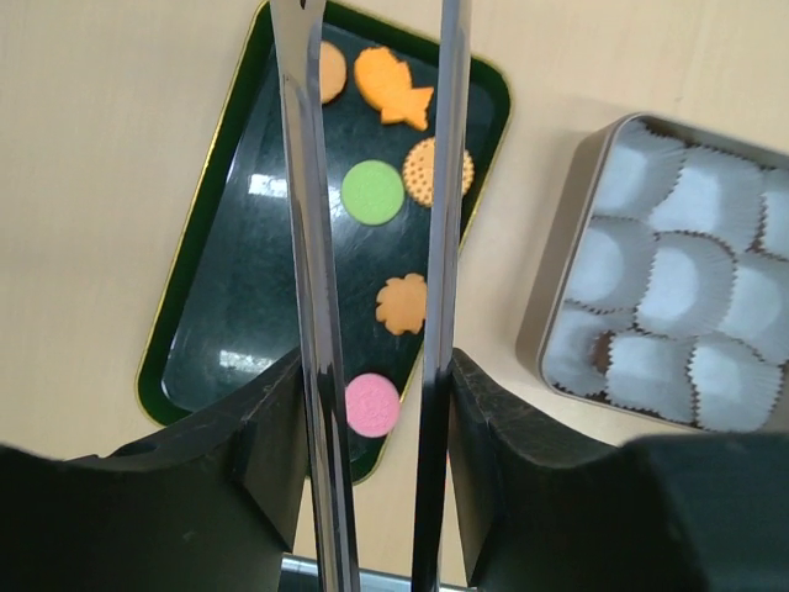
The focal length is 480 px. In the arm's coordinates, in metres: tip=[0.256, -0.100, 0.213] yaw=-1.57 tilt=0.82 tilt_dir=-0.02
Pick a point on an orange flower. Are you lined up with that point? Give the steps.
Orange flower: pixel (402, 304)
Spot straight below the gripper: (384, 308)
Error right in the picture ≈ 0.012 m
Error up in the picture ≈ 0.003 m
Picture right, in the arm's axes = (cos(yaw), sin(yaw)) = (cos(-1.57), sin(-1.57)) = (0.001, -1.000)
Picture up, in the arm's axes = (-sin(yaw), cos(yaw)) = (1.000, 0.001)
Move = error right × picture right + error up × picture up = 0.012 × (0.001, -1.000) + 0.003 × (1.000, 0.001) = (0.003, -0.012) m
Goal = tip + move = (0.256, -0.100) + (0.003, -0.012) = (0.259, -0.112) m
Length of the move = √(0.003² + (-0.012)²) = 0.012 m
Lined up (within 0.02 m)? 0.012 < 0.02, so yes
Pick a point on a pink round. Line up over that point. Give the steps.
Pink round: pixel (372, 407)
Spot straight below the gripper: (384, 308)
Error right in the picture ≈ -0.009 m
Error up in the picture ≈ -0.070 m
Picture right, in the arm's axes = (cos(yaw), sin(yaw)) = (cos(-1.57), sin(-1.57)) = (0.001, -1.000)
Picture up, in the arm's axes = (-sin(yaw), cos(yaw)) = (1.000, 0.001)
Move = error right × picture right + error up × picture up = -0.009 × (0.001, -1.000) + (-0.070) × (1.000, 0.001) = (-0.070, 0.009) m
Goal = tip + move = (0.256, -0.100) + (-0.070, 0.009) = (0.186, -0.091) m
Length of the move = √((-0.070)² + 0.009²) = 0.071 m
Lined up to begin with (within 0.02 m)? 0.071 ≥ 0.02, so no
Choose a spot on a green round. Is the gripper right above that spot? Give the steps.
Green round: pixel (371, 193)
Spot straight below the gripper: (384, 308)
Error right in the picture ≈ -0.008 m
Error up in the picture ≈ 0.079 m
Picture right, in the arm's axes = (cos(yaw), sin(yaw)) = (cos(-1.57), sin(-1.57)) = (0.001, -1.000)
Picture up, in the arm's axes = (-sin(yaw), cos(yaw)) = (1.000, 0.001)
Move = error right × picture right + error up × picture up = -0.008 × (0.001, -1.000) + 0.079 × (1.000, 0.001) = (0.079, 0.008) m
Goal = tip + move = (0.256, -0.100) + (0.079, 0.008) = (0.335, -0.092) m
Length of the move = √(0.079² + 0.008²) = 0.079 m
Lined up (within 0.02 m)? 0.079 ≥ 0.02, so no
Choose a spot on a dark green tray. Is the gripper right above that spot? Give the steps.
Dark green tray: pixel (222, 308)
Spot straight below the gripper: (384, 308)
Error right in the picture ≈ -0.118 m
Error up in the picture ≈ 0.000 m
Picture right, in the arm's axes = (cos(yaw), sin(yaw)) = (cos(-1.57), sin(-1.57)) = (0.001, -1.000)
Picture up, in the arm's axes = (-sin(yaw), cos(yaw)) = (1.000, 0.001)
Move = error right × picture right + error up × picture up = -0.118 × (0.001, -1.000) + 0.000 × (1.000, 0.001) = (0.000, 0.118) m
Goal = tip + move = (0.256, -0.100) + (0.000, 0.118) = (0.256, 0.018) m
Length of the move = √(0.000² + 0.118²) = 0.118 m
Lined up (within 0.02 m)? 0.118 ≥ 0.02, so no
